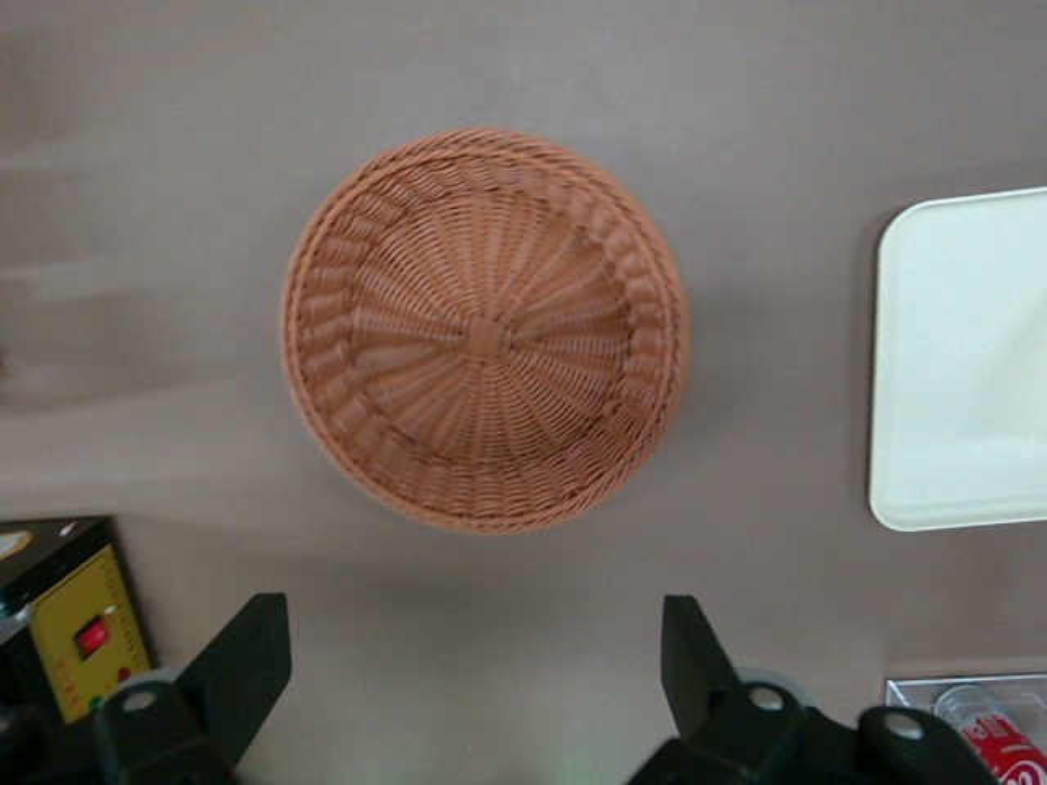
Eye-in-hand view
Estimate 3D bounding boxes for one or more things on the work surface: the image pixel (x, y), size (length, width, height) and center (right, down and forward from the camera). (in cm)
- round wicker basket: [485, 331], [28.1, 27.9, 6.1], [-3.1, -3.8, 47.8] cm

